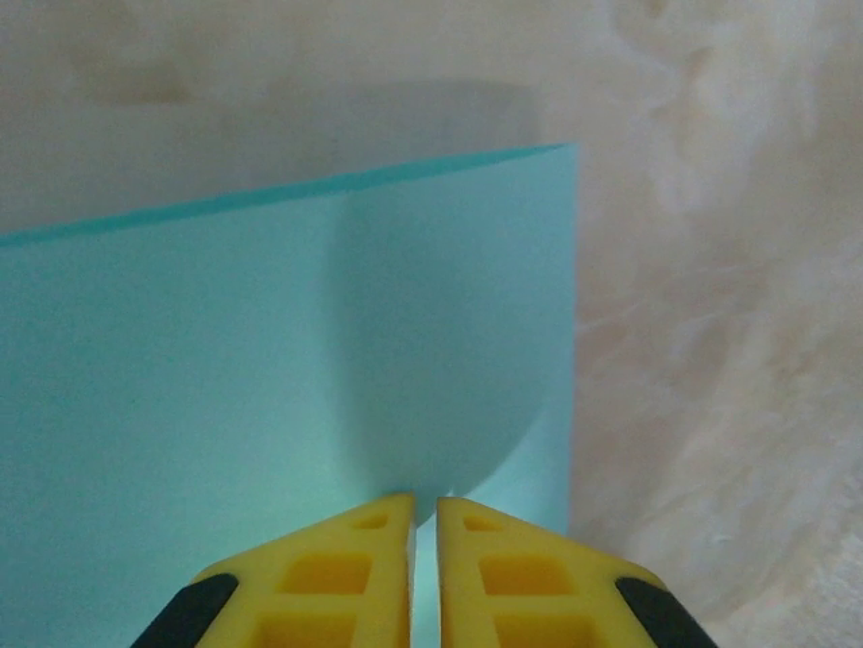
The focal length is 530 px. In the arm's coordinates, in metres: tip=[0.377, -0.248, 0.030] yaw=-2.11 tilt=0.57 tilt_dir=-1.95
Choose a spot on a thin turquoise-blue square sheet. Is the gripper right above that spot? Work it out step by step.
Thin turquoise-blue square sheet: at (237, 367)
Where the gripper would land: (394, 485)
Error right in the image ≈ -0.026 m
Error up in the image ≈ 0.031 m
Image right, in the arm's axes = (cos(yaw), sin(yaw)) = (cos(-2.11), sin(-2.11)) = (-0.513, -0.858)
Image up, in the arm's axes = (-sin(yaw), cos(yaw)) = (0.858, -0.513)
Move = error right * image right + error up * image up = -0.026 * (-0.513, -0.858) + 0.031 * (0.858, -0.513) = (0.040, 0.006) m
Target = tip + move = (0.377, -0.248) + (0.040, 0.006) = (0.417, -0.242) m
Length of the move = sqrt(0.040^2 + 0.006^2) = 0.040 m
Lined up (within 0.02 m)? 0.040 >= 0.02, so no
